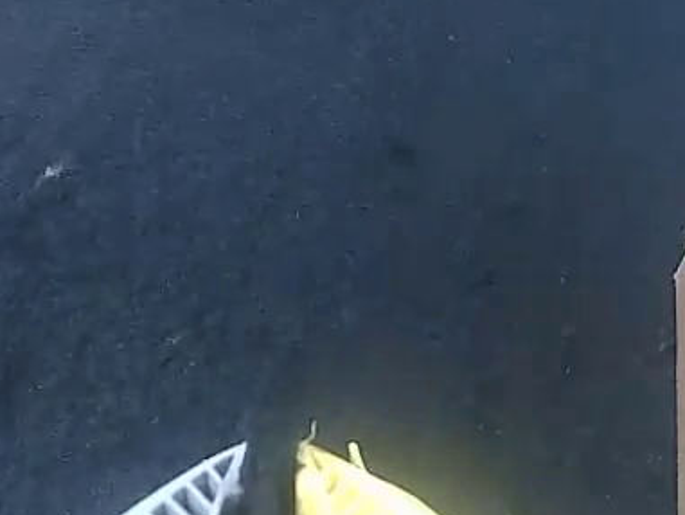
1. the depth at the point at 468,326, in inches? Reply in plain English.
Relative to the camera, the point at 468,326 sits at a depth of 9.1 inches.
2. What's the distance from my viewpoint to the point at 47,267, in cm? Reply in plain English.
Relative to the camera, the point at 47,267 sits at a depth of 24.1 centimeters.
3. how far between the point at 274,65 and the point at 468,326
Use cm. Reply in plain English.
The distance from the point at 274,65 to the point at 468,326 is 13.2 centimeters.
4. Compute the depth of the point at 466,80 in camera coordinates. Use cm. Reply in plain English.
The point at 466,80 has a depth from the camera of 30.2 centimeters.
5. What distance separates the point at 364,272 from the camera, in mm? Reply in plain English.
In this image, the depth of the point at 364,272 is roughly 243 millimeters.
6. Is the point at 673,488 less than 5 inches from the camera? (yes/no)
no
